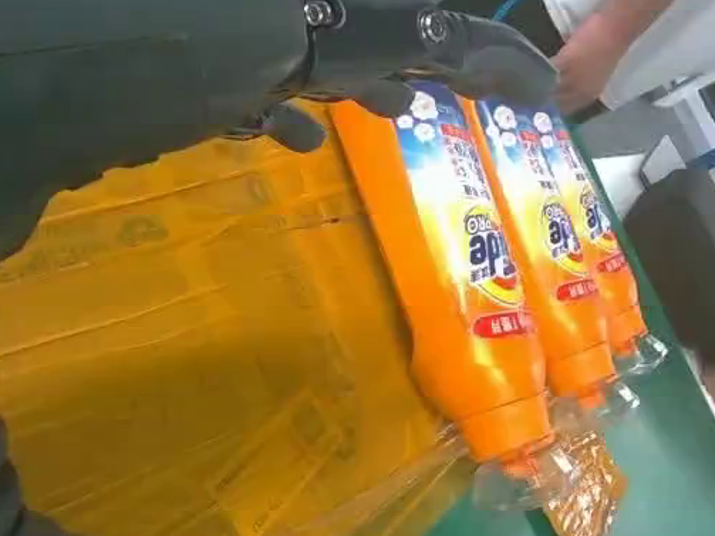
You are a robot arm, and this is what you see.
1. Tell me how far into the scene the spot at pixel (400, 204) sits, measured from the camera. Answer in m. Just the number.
0.371
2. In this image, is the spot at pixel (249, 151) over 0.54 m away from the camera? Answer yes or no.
no
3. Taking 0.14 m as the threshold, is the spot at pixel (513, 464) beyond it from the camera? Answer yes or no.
yes
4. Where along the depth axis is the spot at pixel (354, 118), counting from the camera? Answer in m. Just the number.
0.395
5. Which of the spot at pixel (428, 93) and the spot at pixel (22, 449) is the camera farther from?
spot at pixel (428, 93)
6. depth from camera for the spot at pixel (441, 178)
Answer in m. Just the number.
0.370
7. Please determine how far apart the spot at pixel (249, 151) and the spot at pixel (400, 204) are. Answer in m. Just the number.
0.094
